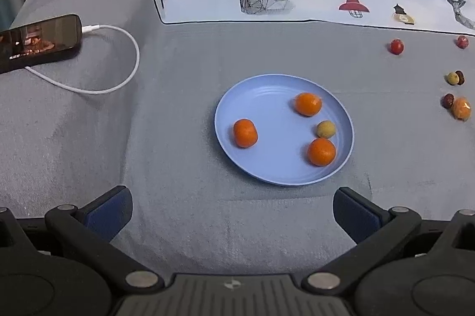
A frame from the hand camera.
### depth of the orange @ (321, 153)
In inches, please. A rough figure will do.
Roughly 15 inches

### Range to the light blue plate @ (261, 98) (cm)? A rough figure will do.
Roughly 47 centimetres

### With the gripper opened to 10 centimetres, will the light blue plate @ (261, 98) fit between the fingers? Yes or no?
No

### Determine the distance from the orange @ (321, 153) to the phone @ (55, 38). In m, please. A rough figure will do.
Roughly 0.35 metres

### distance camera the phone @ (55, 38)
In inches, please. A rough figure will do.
Roughly 12 inches

